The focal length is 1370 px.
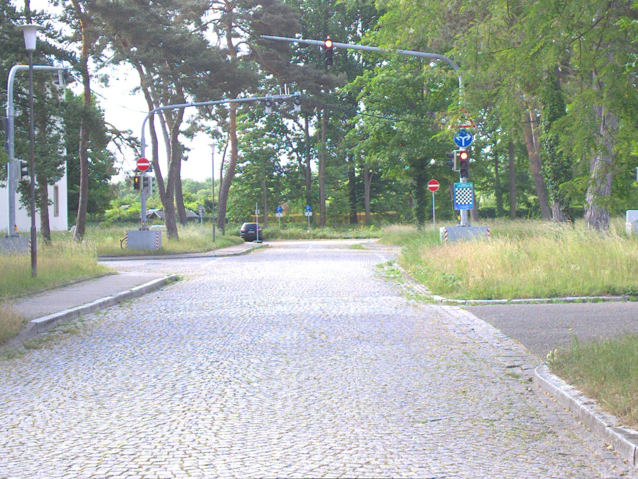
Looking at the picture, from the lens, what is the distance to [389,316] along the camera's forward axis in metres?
20.4

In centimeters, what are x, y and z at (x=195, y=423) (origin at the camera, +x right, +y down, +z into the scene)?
(-91, 135, 1013)

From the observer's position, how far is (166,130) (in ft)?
222

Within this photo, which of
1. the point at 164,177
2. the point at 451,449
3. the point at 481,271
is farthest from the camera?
the point at 164,177

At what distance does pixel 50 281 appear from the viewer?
1096 inches

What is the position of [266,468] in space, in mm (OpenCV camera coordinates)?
(-318, 1380, 8296)

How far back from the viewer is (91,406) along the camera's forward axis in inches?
443

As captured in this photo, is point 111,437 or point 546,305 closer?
point 111,437

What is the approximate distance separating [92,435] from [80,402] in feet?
6.05

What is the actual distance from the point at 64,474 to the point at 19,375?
5.95 metres

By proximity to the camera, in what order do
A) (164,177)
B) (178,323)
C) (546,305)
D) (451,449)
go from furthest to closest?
1. (164,177)
2. (546,305)
3. (178,323)
4. (451,449)

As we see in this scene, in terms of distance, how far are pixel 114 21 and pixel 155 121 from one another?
987cm

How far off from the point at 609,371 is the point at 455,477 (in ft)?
12.5

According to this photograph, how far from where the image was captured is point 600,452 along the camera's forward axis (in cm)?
929

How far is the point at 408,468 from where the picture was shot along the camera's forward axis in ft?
27.3

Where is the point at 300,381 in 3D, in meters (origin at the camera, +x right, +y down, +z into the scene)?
(-0.17, 1.30, 12.63)

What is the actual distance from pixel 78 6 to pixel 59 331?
1647 inches

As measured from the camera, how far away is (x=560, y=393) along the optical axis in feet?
39.1

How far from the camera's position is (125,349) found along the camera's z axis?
16273mm

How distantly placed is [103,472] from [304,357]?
6650mm

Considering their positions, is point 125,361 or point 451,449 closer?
point 451,449

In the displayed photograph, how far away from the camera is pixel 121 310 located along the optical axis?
2387 cm

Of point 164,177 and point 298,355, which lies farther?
point 164,177
